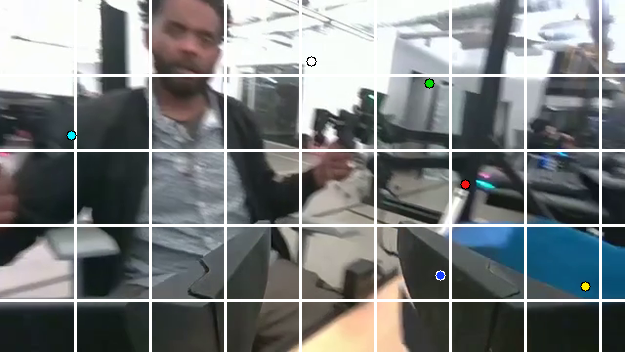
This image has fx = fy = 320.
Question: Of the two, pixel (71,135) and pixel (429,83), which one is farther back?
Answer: That would be pixel (429,83).

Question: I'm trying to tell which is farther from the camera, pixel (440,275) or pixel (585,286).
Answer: Pixel (585,286).

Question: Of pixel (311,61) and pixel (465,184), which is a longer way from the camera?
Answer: It's pixel (311,61).

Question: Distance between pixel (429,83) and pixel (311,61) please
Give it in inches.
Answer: About 72.9 inches apart.

